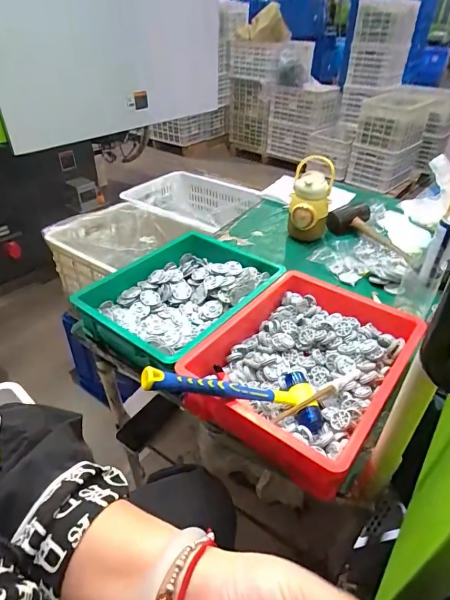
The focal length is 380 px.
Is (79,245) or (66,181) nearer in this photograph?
(79,245)

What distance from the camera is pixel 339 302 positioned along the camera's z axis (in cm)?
73.9

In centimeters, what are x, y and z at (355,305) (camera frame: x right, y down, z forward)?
(25.2, 1.1, 73.0)

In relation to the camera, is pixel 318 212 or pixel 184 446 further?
pixel 318 212

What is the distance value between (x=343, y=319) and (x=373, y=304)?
0.254 feet

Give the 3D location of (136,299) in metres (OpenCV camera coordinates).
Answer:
(-0.178, -0.001, 0.763)

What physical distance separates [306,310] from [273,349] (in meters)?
0.122

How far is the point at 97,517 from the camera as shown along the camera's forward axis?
25.2 cm

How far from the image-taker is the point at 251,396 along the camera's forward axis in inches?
20.49

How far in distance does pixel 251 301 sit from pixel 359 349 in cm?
20.3

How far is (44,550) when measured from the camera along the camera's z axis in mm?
245

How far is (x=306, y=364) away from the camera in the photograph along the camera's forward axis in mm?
652

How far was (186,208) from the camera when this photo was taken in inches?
66.09

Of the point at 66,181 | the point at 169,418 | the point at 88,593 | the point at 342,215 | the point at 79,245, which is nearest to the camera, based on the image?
the point at 88,593

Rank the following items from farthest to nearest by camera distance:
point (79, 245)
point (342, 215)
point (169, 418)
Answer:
1. point (79, 245)
2. point (342, 215)
3. point (169, 418)

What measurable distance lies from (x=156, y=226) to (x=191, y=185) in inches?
14.45

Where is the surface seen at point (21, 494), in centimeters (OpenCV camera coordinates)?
(-13.7, 13.1, 25.5)

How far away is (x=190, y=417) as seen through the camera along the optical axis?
87.7 centimetres

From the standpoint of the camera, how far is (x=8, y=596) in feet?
0.639

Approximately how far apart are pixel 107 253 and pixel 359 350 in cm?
100.0

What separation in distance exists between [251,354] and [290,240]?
19.38 inches

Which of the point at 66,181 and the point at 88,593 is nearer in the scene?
the point at 88,593

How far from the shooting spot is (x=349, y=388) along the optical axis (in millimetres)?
586
